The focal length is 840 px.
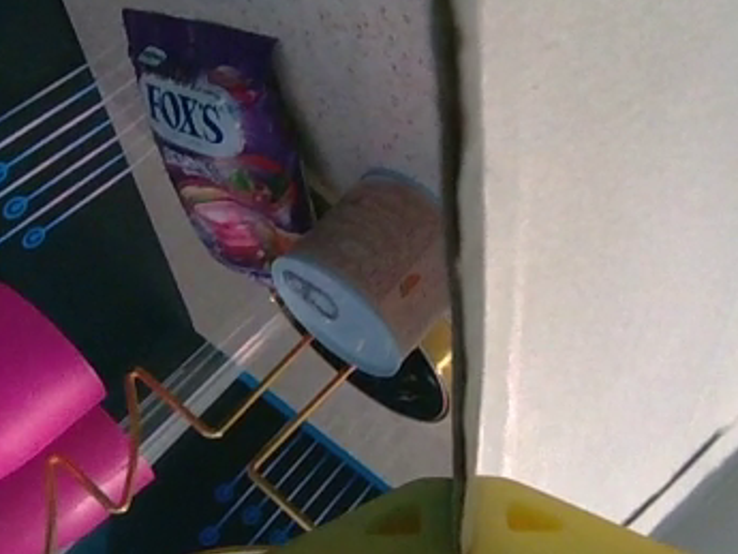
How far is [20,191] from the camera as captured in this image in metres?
0.592

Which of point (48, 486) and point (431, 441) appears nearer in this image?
point (48, 486)

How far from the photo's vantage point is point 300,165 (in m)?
0.421

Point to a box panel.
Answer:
[709, 75]

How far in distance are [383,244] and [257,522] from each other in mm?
567

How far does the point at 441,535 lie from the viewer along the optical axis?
0.255 feet

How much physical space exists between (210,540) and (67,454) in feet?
1.296

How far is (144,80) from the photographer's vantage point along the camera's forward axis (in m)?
0.456

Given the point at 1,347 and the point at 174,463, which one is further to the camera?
the point at 174,463

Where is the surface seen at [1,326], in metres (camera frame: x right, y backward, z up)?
(-0.179, -0.431, -0.023)

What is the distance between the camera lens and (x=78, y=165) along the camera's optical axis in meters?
0.619

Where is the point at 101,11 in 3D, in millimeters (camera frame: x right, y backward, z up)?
(-154, -489, 153)

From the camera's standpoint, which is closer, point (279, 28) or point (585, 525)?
point (585, 525)

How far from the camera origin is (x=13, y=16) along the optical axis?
0.507 m

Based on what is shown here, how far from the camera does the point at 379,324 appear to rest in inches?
14.34

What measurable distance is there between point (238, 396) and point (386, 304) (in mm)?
590

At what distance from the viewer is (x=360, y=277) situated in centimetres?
36.0

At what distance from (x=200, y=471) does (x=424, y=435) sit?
1.122ft
